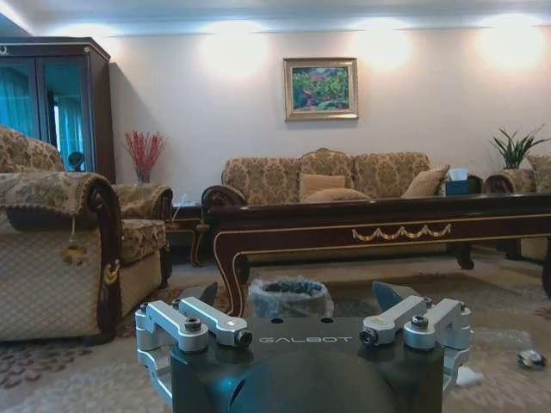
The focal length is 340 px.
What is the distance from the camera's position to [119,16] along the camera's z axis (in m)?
3.551

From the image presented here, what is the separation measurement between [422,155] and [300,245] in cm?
252.5

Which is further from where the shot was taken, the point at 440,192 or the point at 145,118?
the point at 145,118

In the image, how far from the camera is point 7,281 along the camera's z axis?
1.292 m

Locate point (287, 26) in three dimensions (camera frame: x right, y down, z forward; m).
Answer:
(0.072, -2.032, 3.667)

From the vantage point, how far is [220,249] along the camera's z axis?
1.499 metres

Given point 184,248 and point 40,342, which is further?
point 184,248

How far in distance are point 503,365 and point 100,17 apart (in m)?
4.396

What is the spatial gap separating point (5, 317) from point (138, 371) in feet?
2.039

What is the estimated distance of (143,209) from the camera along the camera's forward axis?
6.700 feet

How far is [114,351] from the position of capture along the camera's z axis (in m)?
1.290

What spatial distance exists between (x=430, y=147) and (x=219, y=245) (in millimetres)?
3137

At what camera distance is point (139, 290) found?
68.82 inches

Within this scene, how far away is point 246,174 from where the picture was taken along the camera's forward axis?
336.8cm

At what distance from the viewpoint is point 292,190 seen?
11.057ft

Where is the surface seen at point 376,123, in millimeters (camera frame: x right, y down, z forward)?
(1062, -995, 3758)

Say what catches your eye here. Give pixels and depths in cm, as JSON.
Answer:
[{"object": "bin", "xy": [274, 298], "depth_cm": 96.0}]

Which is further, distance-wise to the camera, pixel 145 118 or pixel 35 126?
pixel 145 118
